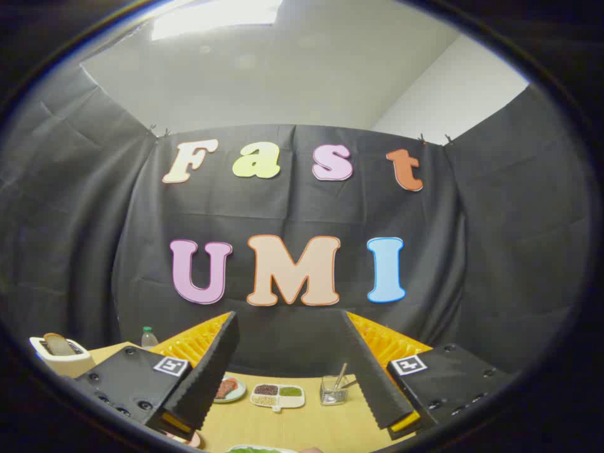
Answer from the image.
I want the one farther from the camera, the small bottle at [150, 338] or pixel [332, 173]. pixel [332, 173]
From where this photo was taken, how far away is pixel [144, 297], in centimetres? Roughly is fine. approximately 66 centimetres
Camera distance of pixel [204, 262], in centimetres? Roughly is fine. approximately 73 centimetres
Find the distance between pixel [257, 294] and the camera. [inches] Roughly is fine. approximately 27 inches
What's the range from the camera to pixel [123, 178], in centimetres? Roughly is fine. approximately 78 centimetres
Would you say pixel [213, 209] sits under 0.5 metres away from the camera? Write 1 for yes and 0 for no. 0
